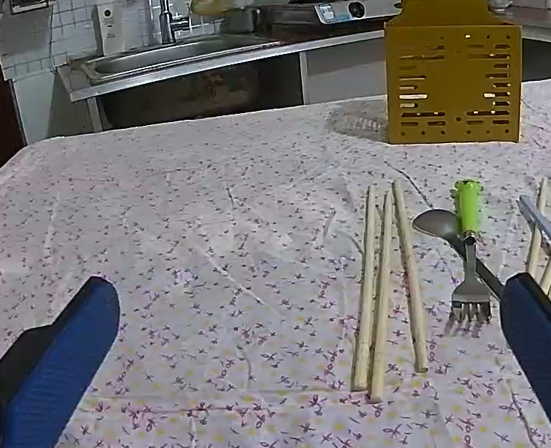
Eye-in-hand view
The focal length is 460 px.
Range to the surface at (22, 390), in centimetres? 7.0 centimetres.
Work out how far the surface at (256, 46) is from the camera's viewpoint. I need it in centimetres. 113.2 centimetres.
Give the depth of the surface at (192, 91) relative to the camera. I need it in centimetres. 115.6 centimetres.
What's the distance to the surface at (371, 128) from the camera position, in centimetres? 54.9 centimetres.
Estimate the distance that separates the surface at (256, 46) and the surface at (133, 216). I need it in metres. 0.856 metres.
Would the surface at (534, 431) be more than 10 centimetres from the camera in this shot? Yep.
